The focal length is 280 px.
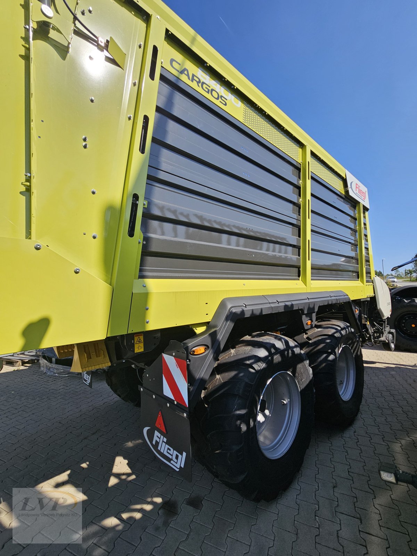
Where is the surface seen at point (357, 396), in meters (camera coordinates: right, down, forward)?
(1.63, 1.30, 3.05)

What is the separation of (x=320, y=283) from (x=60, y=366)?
8.39ft

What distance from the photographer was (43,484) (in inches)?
83.4

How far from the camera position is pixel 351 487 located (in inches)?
82.0

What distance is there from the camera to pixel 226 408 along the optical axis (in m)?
1.63

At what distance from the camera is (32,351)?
7.29ft

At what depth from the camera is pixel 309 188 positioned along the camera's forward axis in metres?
2.83

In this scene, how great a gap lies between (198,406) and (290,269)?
4.95 ft

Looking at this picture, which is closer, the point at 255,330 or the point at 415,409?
the point at 255,330

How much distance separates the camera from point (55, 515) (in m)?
1.83

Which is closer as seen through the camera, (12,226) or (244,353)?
(12,226)

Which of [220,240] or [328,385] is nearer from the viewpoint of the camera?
[220,240]

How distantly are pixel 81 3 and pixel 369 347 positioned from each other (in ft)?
26.4

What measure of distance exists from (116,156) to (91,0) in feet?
2.11

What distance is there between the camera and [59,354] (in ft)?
4.51

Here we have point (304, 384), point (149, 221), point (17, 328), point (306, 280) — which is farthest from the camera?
point (306, 280)

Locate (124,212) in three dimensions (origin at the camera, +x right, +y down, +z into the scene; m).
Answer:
(-0.40, -0.31, 1.33)

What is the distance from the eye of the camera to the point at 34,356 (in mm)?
2068

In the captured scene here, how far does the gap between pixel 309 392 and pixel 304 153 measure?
225 centimetres

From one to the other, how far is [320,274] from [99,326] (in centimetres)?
261

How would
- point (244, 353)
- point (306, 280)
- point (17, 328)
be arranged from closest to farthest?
point (17, 328)
point (244, 353)
point (306, 280)

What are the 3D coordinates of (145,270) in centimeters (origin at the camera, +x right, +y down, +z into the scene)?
(-33, -4, 148)

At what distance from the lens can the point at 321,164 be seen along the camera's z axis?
3180 millimetres
